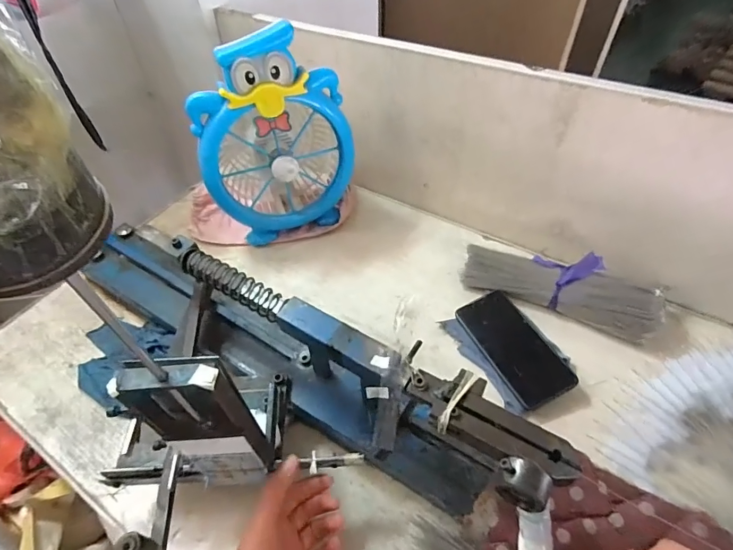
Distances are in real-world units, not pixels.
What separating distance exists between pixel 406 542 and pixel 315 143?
608 millimetres

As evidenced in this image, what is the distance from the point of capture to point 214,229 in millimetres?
734

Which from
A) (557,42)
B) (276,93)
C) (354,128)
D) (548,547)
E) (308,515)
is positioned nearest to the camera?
(548,547)

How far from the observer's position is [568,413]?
0.51 m

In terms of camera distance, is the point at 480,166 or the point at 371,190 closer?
the point at 480,166

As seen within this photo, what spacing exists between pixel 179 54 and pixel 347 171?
497 millimetres

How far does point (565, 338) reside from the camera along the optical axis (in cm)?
56.7

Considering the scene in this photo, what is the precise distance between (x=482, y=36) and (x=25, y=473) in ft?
5.28

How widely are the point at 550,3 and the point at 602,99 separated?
878 mm

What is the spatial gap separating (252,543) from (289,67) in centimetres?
52.8

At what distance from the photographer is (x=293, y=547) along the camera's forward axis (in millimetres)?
389

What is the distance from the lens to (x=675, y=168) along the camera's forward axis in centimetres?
49.5

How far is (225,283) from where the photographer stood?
45.5 centimetres

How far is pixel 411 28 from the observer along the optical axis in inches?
59.61

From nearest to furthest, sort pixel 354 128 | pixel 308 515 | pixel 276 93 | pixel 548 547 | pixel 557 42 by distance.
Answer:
pixel 548 547 → pixel 308 515 → pixel 276 93 → pixel 354 128 → pixel 557 42

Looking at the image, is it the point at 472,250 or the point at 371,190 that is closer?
the point at 472,250

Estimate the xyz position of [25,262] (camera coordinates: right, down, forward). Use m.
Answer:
(-0.114, -0.004, 0.140)

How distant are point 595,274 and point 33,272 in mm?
603

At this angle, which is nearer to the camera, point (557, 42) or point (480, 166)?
point (480, 166)

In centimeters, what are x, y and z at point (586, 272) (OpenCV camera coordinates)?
(29.9, -0.3, 57.1)

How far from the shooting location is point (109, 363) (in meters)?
0.57

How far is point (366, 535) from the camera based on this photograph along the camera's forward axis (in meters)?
0.44

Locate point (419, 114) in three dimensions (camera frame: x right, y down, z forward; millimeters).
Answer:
(82, -245, 642)
